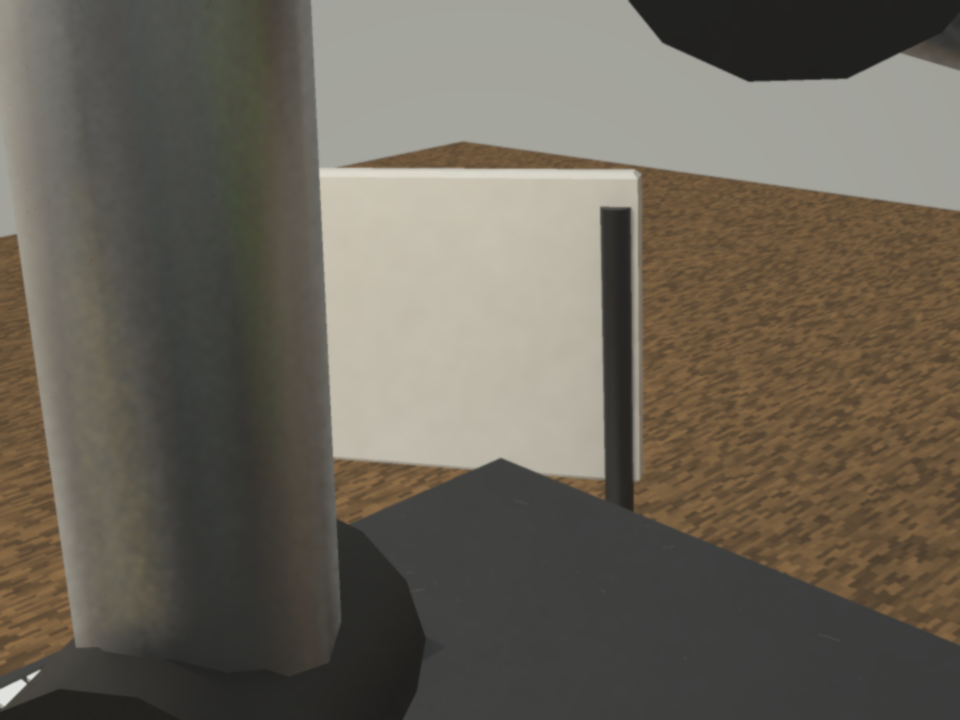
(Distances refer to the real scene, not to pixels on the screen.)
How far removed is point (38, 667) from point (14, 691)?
0.025 m

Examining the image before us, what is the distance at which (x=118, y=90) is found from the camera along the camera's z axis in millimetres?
230

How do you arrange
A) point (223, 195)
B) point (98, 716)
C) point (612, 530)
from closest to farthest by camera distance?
point (223, 195) → point (98, 716) → point (612, 530)

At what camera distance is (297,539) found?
11.10 inches

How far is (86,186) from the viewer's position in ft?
0.780

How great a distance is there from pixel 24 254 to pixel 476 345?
901 millimetres

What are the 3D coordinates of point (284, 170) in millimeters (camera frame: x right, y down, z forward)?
(-41, -40, 253)

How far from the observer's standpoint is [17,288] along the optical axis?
3.974m

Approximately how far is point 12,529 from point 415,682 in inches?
85.89

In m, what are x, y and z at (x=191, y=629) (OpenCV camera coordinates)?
(-0.066, 0.062, 0.274)

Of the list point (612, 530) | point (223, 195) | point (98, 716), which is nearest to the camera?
point (223, 195)

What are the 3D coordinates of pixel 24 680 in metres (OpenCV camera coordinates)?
(-0.229, 0.161, 0.601)

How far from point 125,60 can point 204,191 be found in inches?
1.14

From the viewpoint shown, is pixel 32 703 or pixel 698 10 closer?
pixel 698 10

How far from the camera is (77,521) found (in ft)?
0.894

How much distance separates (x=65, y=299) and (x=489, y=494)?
56.8 centimetres

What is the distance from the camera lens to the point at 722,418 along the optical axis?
265.9 cm

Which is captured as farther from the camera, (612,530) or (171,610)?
(612,530)

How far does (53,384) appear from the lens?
0.262 metres

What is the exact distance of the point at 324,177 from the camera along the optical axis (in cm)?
113.6

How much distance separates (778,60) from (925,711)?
418 millimetres

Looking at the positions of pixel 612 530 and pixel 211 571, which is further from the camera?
pixel 612 530

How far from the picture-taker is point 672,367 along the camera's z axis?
2.972m
